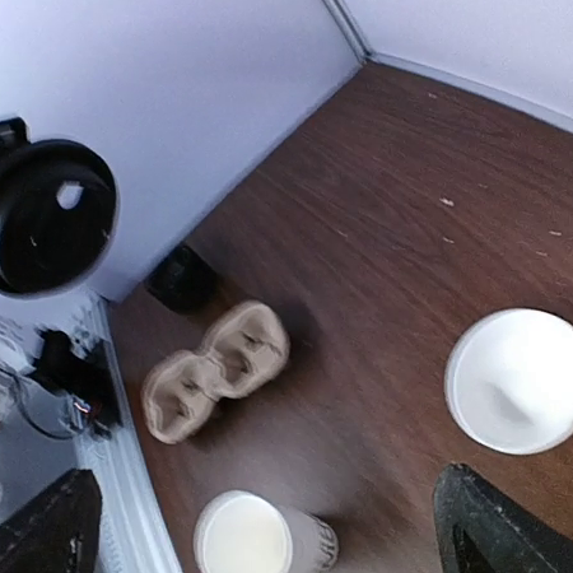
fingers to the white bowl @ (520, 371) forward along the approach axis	20.2 centimeters
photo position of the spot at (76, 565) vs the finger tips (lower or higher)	lower
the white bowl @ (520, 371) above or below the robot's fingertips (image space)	above
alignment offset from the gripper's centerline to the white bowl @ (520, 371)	22.5 centimeters to the right; 12.9 centimeters down
